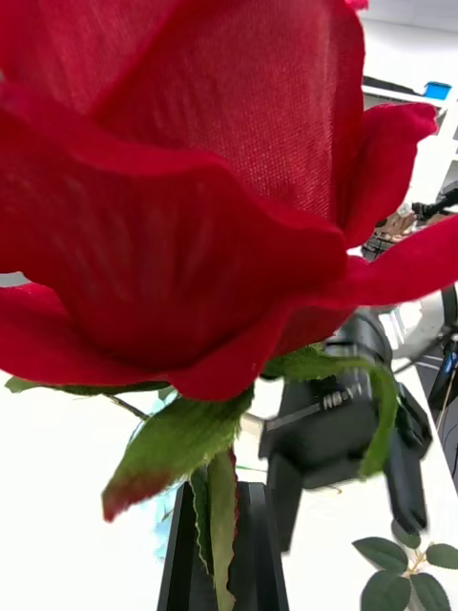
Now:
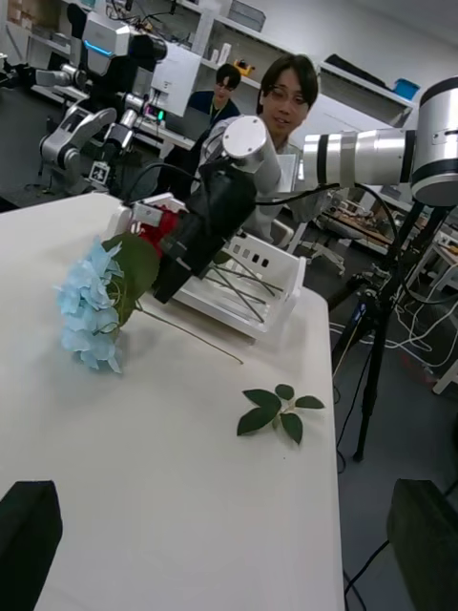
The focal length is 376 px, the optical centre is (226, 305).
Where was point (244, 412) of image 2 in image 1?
[364, 583]
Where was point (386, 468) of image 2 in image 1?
out of view
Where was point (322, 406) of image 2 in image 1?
out of view
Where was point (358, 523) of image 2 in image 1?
out of view
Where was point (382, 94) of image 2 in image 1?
[412, 100]
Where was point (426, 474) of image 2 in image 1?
out of view
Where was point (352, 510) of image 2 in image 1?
out of view
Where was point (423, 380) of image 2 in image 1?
out of view
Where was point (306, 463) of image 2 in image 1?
out of view
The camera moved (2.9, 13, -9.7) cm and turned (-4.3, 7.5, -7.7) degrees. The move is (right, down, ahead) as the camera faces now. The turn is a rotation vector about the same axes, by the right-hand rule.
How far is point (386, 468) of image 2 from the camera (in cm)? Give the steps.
Same point in image 1: out of view, so can't triangulate
Depth: about 172.9 cm
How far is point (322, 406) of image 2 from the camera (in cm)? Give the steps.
Same point in image 1: out of view, so can't triangulate
Depth: about 55.9 cm
